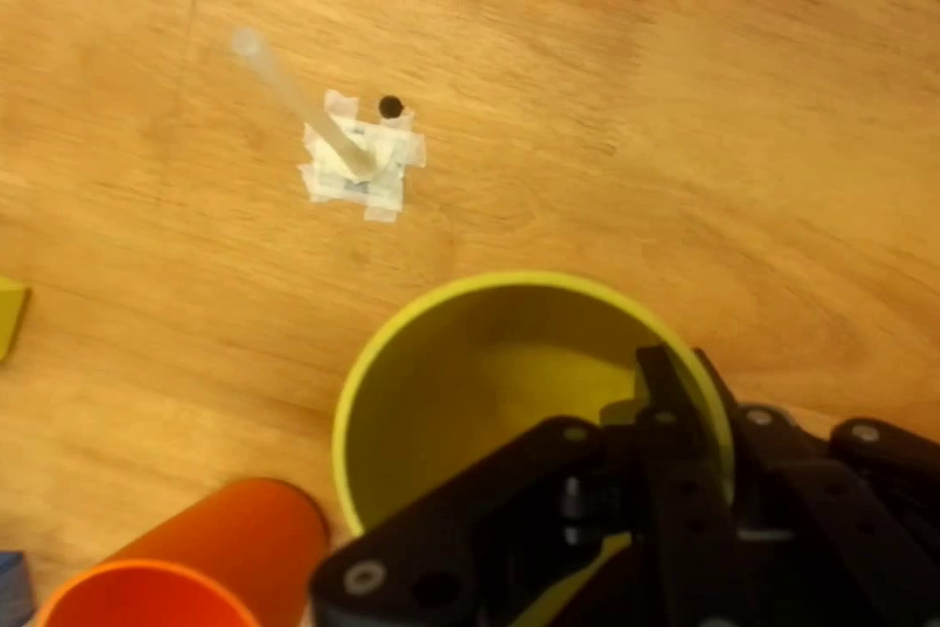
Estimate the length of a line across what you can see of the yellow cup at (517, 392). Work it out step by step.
Actual size ~ 8.8 cm
Edge pixels: (336, 414), (704, 370)
Size in pixels = sqrt((704 - 336)**2 + (414 - 370)**2) = 371 px
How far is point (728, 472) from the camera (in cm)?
12.7
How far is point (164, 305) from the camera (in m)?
0.268
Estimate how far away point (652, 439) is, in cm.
11.8
